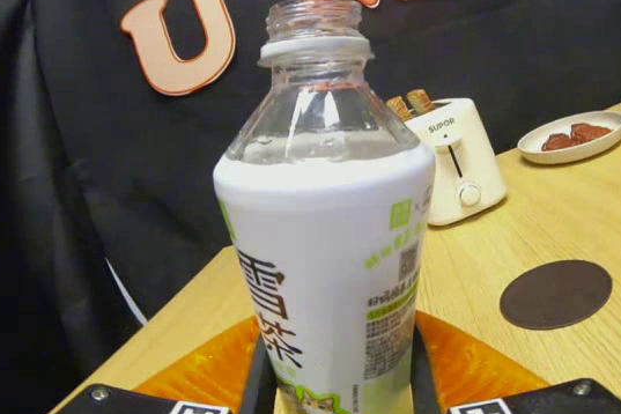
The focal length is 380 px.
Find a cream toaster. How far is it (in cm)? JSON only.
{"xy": [463, 160], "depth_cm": 43.4}
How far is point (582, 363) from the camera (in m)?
0.162
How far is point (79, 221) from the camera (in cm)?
75.1
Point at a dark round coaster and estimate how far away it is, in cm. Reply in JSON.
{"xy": [555, 294], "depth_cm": 23.8}
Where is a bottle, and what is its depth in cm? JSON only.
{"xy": [327, 243], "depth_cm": 8.1}
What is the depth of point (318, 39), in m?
0.091
